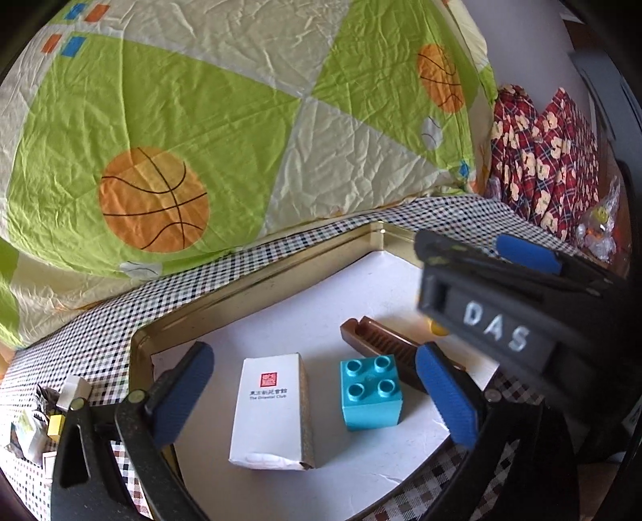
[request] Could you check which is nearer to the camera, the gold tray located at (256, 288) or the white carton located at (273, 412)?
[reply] The white carton
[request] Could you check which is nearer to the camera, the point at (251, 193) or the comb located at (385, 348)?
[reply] The comb located at (385, 348)
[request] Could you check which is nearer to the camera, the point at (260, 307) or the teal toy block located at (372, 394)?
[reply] The teal toy block located at (372, 394)
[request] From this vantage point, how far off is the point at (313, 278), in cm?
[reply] Approx. 26.2 centimeters
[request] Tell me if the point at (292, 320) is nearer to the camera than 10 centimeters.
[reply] Nope
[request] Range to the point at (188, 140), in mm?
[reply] Approx. 250 millimeters
